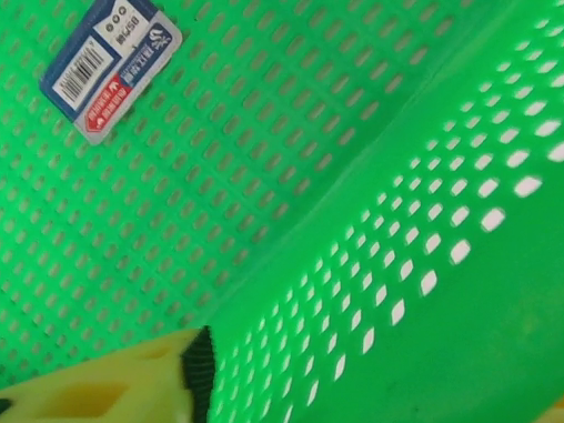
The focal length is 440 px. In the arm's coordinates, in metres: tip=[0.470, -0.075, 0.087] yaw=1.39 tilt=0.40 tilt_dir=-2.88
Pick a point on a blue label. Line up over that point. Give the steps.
Blue label: at (110, 58)
Going straight down, the gripper lands at: (355, 265)
Offset right in the image ≈ -0.095 m
Offset up in the image ≈ 0.080 m
Image right, in the arm's axes = (cos(yaw), sin(yaw)) = (cos(1.39), sin(1.39)) = (0.180, 0.984)
Image up, in the arm's axes = (-sin(yaw), cos(yaw)) = (-0.984, 0.180)
Move = offset right * image right + offset up * image up = -0.095 * (0.180, 0.984) + 0.080 * (-0.984, 0.180) = (-0.096, -0.079) m
Goal = tip + move = (0.470, -0.075) + (-0.096, -0.079) = (0.374, -0.154) m
Distance to move = sqrt((-0.096)^2 + (-0.079)^2) = 0.124 m
Lined up before the move (within 0.02 m)? 0.124 >= 0.02, so no
